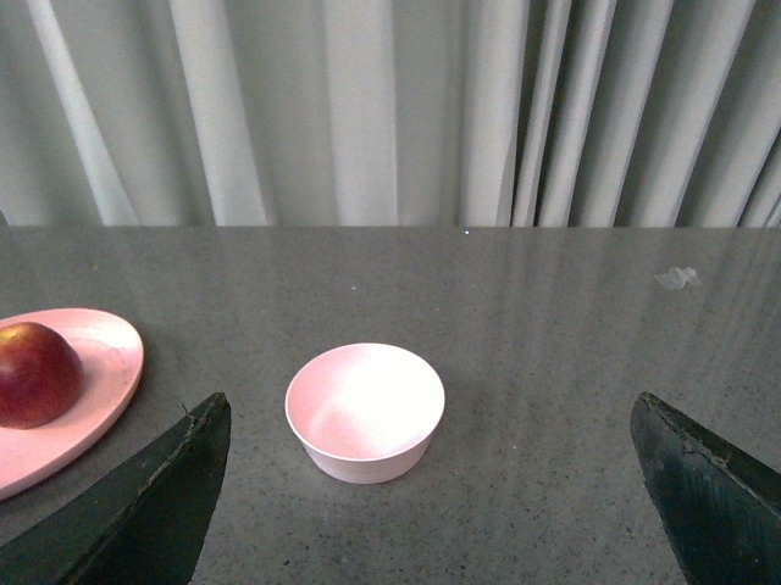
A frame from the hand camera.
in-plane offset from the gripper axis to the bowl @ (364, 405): 32 millimetres to the left; 221 millimetres down
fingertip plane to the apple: 224 millimetres
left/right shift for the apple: 285 millimetres to the left
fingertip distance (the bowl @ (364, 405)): 329 millimetres
